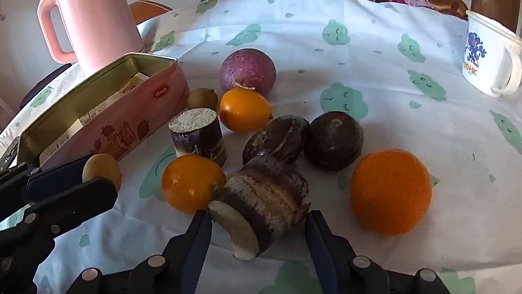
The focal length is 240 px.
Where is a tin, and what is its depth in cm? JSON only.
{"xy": [132, 121], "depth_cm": 18.8}
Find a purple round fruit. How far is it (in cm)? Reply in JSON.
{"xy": [247, 71], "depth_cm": 18.7}
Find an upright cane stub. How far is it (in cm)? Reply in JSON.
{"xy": [199, 135], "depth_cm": 14.6}
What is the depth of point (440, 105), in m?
0.181
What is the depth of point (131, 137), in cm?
19.2
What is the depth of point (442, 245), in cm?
9.8
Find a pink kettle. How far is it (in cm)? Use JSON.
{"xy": [97, 14], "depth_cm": 28.0}
